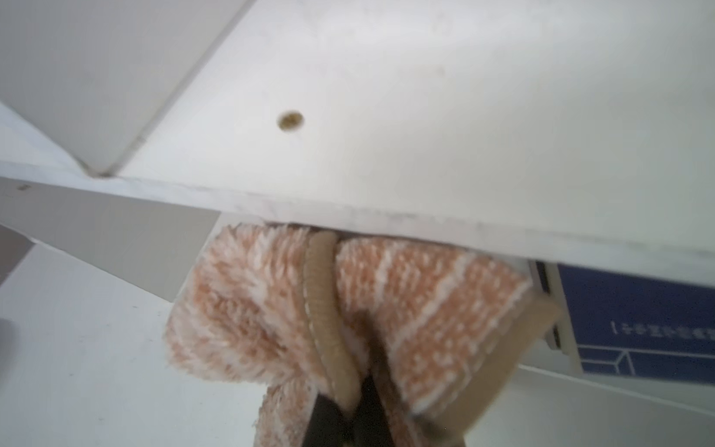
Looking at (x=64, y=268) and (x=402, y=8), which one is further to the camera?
(x=64, y=268)

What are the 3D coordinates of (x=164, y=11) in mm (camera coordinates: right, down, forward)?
(-68, -69, 96)

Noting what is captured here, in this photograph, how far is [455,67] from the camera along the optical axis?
0.088 meters

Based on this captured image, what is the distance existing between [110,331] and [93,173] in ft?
1.147

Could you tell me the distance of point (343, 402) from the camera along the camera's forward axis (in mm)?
77

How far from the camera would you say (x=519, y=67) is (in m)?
0.083

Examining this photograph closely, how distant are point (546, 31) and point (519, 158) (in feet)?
0.160

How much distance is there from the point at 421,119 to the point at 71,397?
0.438 meters

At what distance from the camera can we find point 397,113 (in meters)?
0.082

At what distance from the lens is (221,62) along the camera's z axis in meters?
0.110

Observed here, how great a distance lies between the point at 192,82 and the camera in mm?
106

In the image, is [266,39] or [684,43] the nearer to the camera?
[684,43]

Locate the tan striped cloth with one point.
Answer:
(253,314)

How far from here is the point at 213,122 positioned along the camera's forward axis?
92mm

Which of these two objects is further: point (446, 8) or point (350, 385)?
point (446, 8)

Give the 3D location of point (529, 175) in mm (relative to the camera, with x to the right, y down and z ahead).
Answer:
(38, -10, 66)

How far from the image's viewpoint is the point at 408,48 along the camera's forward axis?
9.6cm

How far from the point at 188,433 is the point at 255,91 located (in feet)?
1.022
